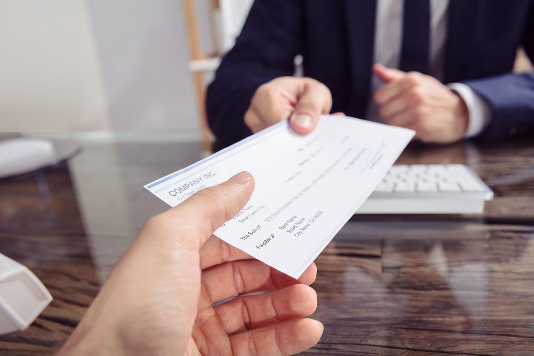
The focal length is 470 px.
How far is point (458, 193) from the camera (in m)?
0.40
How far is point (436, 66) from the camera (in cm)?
77.2
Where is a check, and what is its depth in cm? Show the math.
Pixel: (294, 185)
Edges: (170, 205), (411, 136)
Size in the image = sqrt((411 - 170)^2 + (205 - 136)^2) = 251 px
Real size ≈ 17.9 cm
Distance from the camera = focal length * real size / size in the image = 470 * 17.9 / 251 = 33.5 cm
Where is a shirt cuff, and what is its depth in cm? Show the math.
Pixel: (473, 109)
Edges: (461, 82), (481, 131)
Size in the image = sqrt((481 - 461)^2 + (131 - 82)^2) = 53 px
Real size ≈ 6.8 cm
Distance from the camera = focal length * real size / size in the image = 470 * 6.8 / 53 = 60.3 cm
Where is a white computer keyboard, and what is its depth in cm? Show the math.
Pixel: (429, 191)
Edges: (363, 203), (488, 188)
Size in the image = sqrt((488 - 363)^2 + (203 - 188)^2) = 126 px
Real size ≈ 11.0 cm
Distance from the camera = focal length * real size / size in the image = 470 * 11.0 / 126 = 41.0 cm
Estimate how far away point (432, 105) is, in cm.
59.3
